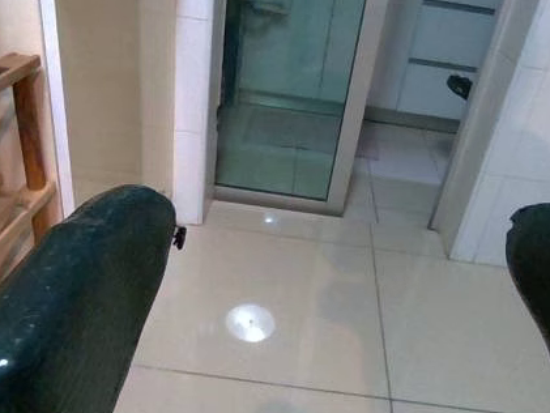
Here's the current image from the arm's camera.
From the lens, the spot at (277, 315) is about 45.5 inches away.
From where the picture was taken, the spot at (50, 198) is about 29.5 inches away.
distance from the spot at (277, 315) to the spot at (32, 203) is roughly 23.5 inches
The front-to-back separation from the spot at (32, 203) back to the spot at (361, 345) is 15.3 inches.
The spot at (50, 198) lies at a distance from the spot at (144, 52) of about 13.2 inches.
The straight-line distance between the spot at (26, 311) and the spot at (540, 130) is 51.9 inches.
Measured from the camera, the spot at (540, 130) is 47.0 inches away.
